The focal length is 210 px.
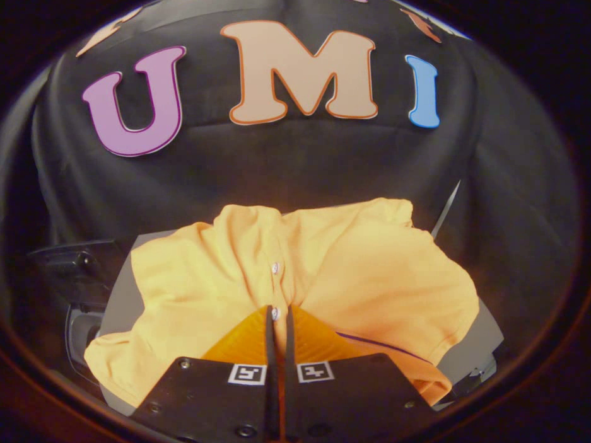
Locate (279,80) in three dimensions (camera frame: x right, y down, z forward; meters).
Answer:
(-0.026, -0.331, 0.328)

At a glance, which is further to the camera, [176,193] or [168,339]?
[176,193]

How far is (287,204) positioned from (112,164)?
49.8 centimetres

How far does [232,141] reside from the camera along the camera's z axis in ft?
1.333

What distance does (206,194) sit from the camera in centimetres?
47.8

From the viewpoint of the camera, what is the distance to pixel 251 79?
0.313 m

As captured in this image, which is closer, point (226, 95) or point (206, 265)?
point (206, 265)

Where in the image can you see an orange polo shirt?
(353,271)

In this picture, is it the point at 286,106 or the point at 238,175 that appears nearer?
the point at 286,106

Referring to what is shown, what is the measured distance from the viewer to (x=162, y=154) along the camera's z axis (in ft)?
1.249

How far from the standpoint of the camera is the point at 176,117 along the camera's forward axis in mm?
332

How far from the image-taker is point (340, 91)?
0.365m

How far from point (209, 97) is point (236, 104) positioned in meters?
0.062

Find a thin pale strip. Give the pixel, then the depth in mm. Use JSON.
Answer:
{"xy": [446, 211], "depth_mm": 780}

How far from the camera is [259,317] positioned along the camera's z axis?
11.9 cm

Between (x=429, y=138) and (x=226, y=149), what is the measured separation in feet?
1.906

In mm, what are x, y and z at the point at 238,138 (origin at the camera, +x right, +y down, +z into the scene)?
(-120, -209, 404)

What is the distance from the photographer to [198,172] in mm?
437

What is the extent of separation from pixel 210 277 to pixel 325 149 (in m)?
0.427
